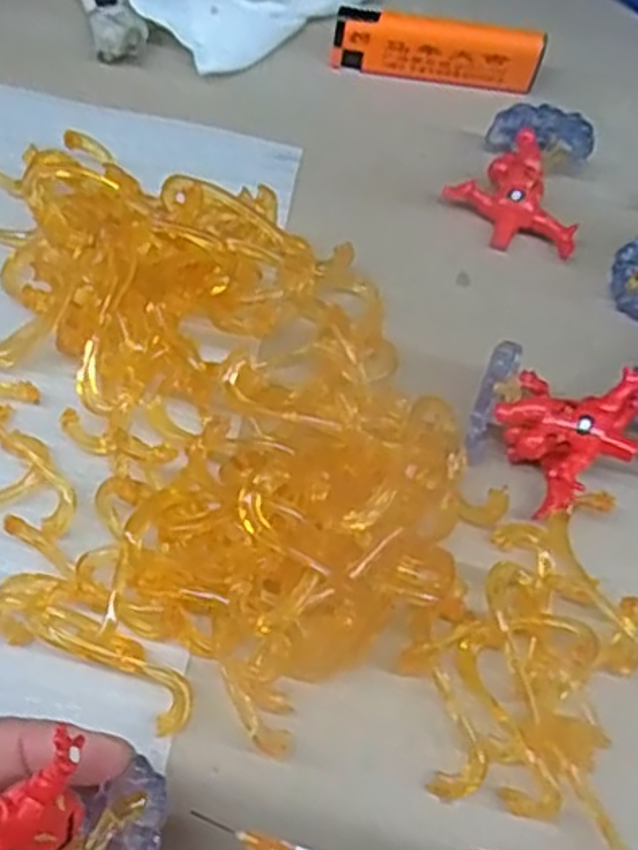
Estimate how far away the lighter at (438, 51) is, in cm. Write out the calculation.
Opposite edges: (334, 34), (541, 63)
True span ≈ 8.3 cm
Apparent span = √((541 − 334)² + (63 − 34)²) = 209 px
Focal length ≈ 940 px
Depth = focal length × true span ÷ apparent span = 940 × 8.3 ÷ 209 = 37.3 cm
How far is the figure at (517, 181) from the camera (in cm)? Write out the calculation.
Opposite edges: (529, 104), (502, 251)
True span ≈ 5.5 cm
Apparent span = √((529 − 502)² + (251 − 104)²) = 149 px
Depth = focal length × true span ÷ apparent span = 940 × 5.5 ÷ 149 = 34.7 cm
